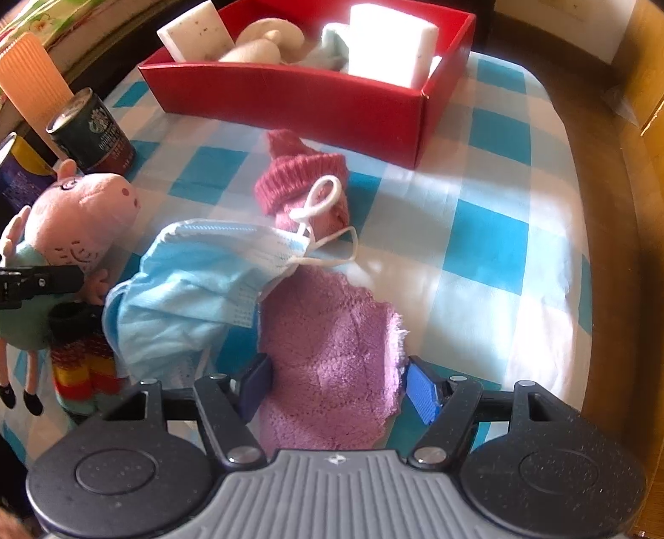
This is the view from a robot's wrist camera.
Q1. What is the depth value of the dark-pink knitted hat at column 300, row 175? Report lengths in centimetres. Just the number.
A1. 16.5

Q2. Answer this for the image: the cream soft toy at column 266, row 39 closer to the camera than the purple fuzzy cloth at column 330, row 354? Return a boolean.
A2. false

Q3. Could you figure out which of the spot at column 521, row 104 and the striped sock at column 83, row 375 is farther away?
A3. spot at column 521, row 104

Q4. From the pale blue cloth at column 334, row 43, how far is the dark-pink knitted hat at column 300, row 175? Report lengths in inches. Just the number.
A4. 6.2

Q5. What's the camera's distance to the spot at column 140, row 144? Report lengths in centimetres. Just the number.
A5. 26.5

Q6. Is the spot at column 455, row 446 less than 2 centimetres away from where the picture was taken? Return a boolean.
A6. false

